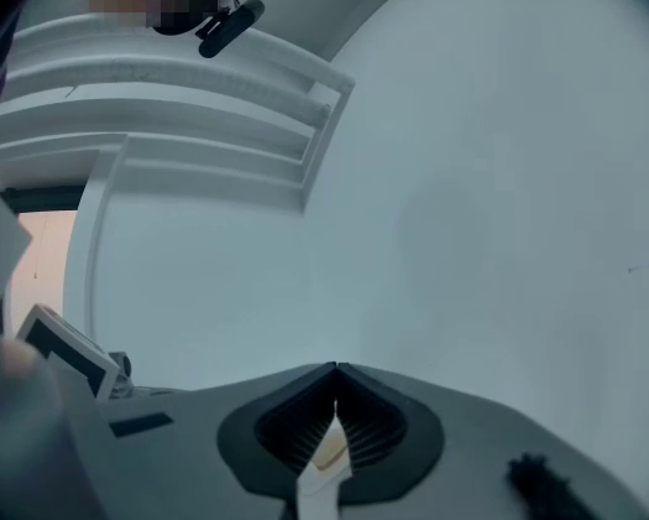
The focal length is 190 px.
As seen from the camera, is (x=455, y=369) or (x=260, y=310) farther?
(x=260, y=310)

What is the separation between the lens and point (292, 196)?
1002 mm

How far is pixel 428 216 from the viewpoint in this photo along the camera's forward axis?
0.409 meters

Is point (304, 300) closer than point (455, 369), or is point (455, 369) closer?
point (455, 369)

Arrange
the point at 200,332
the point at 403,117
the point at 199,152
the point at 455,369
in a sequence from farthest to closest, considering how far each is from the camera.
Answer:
the point at 199,152 > the point at 200,332 > the point at 403,117 > the point at 455,369

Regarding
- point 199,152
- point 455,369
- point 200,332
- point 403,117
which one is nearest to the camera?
point 455,369

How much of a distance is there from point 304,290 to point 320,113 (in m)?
0.913

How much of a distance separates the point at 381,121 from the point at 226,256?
0.777 metres

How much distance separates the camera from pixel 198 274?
659 mm

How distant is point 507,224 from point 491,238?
0.041 metres

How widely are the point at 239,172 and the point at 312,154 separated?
40.6 centimetres

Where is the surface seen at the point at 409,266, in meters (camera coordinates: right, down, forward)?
(0.216, 0.016, 0.445)

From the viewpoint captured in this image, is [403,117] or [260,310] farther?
[260,310]

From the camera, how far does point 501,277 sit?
0.262 metres

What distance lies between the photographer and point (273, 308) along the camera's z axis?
79.2cm

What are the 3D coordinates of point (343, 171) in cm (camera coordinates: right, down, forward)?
(7.2, -36.0, 71.9)

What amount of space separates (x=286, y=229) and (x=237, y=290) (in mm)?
378

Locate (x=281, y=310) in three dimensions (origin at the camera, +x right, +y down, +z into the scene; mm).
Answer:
(-195, 223, 811)

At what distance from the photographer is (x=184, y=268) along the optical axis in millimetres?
636

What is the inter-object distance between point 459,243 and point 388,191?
26.3cm

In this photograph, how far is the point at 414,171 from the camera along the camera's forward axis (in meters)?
0.443

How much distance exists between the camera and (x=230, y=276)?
0.726 meters

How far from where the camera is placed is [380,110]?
1.802 ft
